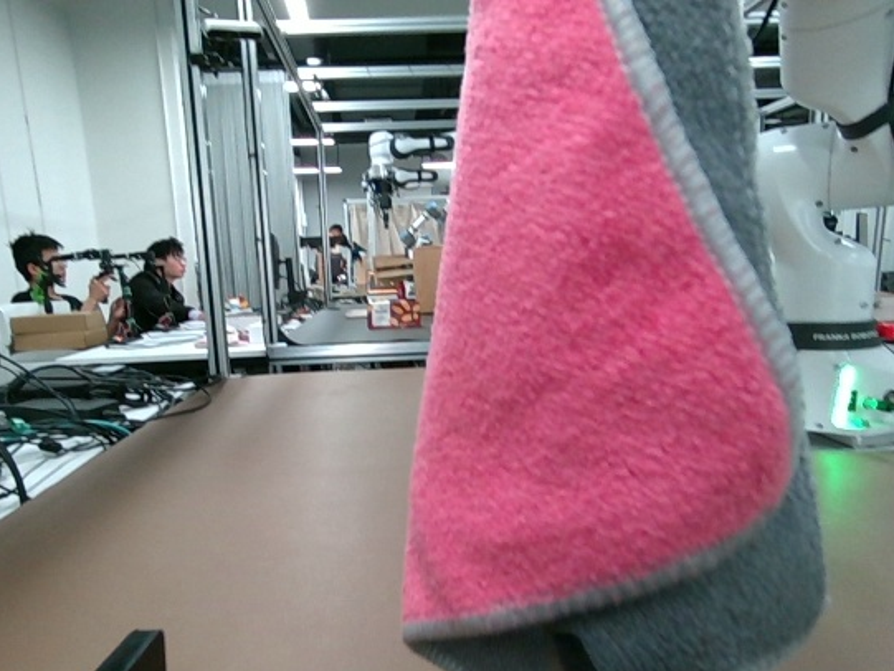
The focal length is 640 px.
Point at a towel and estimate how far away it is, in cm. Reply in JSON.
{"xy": [608, 346], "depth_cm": 13.9}
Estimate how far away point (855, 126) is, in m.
0.719
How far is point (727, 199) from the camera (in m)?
0.132
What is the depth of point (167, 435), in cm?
97.6
